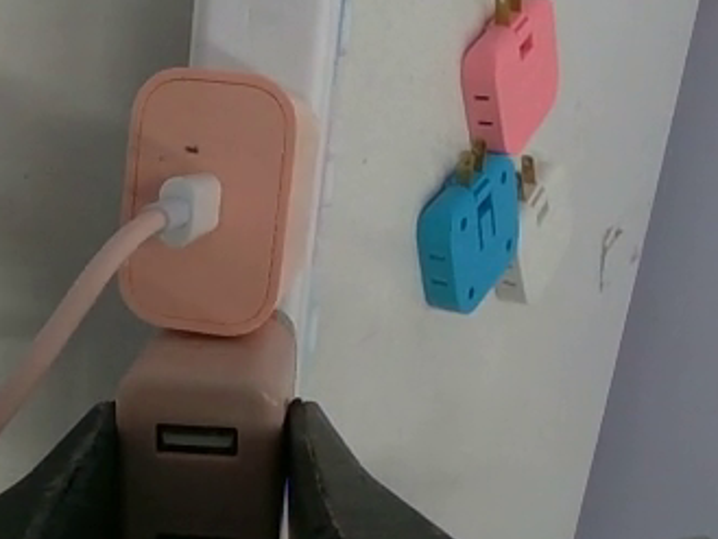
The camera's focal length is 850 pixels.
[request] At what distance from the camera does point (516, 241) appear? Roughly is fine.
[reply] 16 inches
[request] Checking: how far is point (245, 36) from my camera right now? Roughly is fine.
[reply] 7 inches
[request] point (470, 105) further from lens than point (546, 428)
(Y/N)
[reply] N
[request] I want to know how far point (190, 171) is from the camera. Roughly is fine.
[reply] 5 inches
